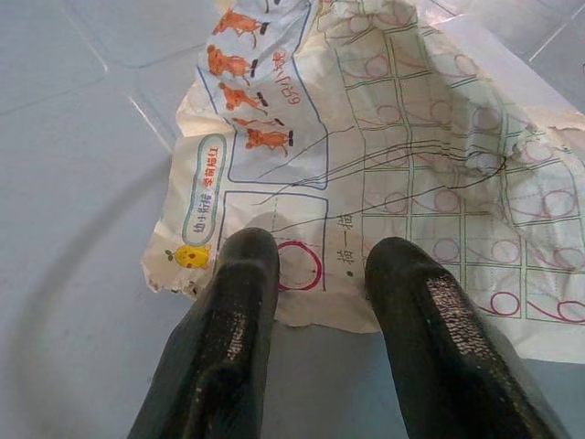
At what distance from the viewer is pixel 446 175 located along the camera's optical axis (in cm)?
11.9

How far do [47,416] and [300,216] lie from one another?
0.078m

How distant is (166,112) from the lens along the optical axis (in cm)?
13.8

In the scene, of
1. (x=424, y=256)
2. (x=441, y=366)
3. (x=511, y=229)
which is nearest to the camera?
(x=441, y=366)

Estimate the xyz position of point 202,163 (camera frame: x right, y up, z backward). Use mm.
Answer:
(-29, 16, -113)

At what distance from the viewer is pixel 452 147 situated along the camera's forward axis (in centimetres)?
11.5

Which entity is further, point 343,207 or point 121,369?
point 343,207

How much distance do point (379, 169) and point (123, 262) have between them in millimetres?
81

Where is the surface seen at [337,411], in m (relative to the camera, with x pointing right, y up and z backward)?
(0.012, -0.056, -0.106)

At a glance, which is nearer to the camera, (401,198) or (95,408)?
(95,408)

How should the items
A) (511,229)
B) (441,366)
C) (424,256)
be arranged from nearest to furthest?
(441,366)
(424,256)
(511,229)

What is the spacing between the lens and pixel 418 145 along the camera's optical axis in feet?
0.394

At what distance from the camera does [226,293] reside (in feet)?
0.218

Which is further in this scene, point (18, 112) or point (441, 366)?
point (18, 112)

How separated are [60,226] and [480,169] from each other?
12.5 centimetres

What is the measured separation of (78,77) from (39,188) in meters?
0.051

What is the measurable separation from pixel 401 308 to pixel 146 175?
0.092 metres

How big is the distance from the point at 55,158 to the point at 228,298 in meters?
0.091

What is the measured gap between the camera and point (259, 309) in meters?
0.067

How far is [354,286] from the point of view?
0.105 m

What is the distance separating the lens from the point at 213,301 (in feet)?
0.213

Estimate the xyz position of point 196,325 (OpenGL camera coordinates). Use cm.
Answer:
(-1.7, -1.8, -6.2)

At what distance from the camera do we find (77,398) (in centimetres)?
8.6
